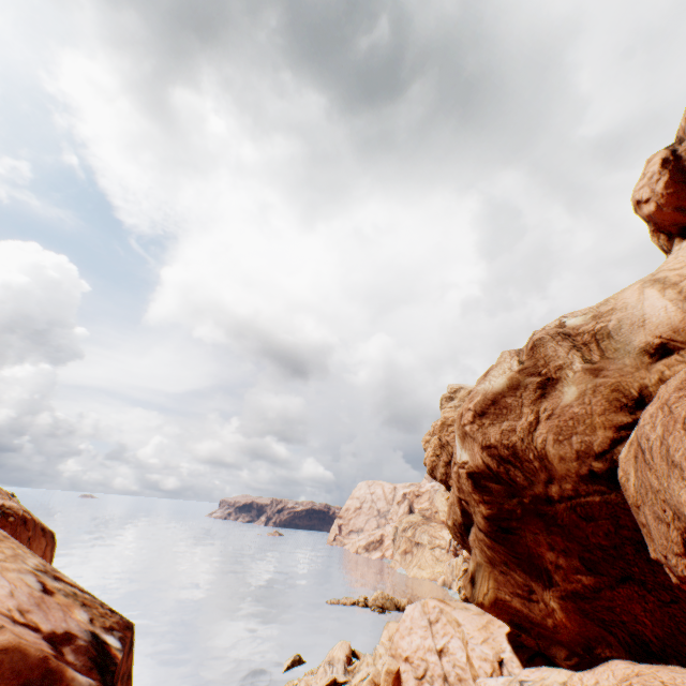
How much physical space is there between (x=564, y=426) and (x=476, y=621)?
59.3ft

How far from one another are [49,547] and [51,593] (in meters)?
23.6

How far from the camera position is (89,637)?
6.48 m

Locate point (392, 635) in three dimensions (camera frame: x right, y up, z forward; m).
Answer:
(4.19, -24.58, 28.86)

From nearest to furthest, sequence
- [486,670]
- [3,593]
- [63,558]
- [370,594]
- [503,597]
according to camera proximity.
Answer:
[3,593], [503,597], [486,670], [370,594], [63,558]

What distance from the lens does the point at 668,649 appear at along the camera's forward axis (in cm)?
1395

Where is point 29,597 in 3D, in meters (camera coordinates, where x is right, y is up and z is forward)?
(-5.86, -4.75, 6.41)

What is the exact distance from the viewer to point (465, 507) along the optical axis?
65.8ft

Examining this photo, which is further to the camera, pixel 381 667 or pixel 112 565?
pixel 112 565

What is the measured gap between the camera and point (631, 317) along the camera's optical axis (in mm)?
13984

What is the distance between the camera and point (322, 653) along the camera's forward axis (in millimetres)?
42688

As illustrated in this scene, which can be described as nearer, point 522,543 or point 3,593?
point 3,593

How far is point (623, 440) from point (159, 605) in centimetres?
6840

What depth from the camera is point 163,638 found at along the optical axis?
4272cm

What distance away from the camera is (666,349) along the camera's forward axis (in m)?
13.1

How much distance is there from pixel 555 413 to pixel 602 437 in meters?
1.96

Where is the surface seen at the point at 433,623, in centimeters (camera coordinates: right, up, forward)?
(671, -2077, 2542)

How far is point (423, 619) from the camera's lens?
25.9 metres

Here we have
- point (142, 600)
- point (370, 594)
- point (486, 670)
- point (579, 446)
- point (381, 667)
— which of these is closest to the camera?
point (579, 446)

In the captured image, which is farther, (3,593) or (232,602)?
(232,602)

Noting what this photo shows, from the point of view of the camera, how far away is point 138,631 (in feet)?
144

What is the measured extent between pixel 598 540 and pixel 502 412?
20.7 feet

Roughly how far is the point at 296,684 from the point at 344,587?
168ft
